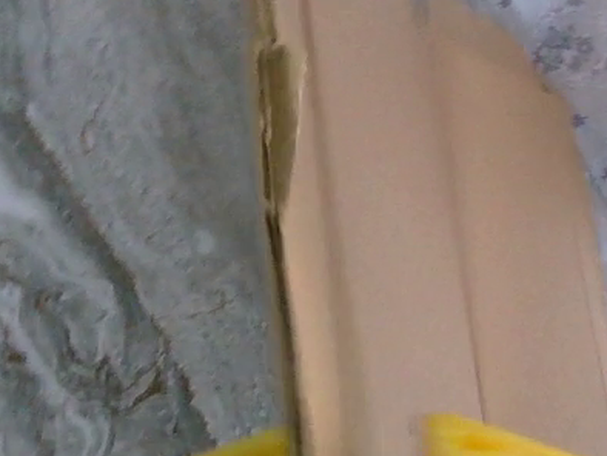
From the viewpoint of this photo, point (570,148) is 47 centimeters away.
The straight-line distance between point (110,26) and point (60,228) is 9 centimeters.
Straight-line distance, point (167,26) to point (57,80): 6 centimeters.
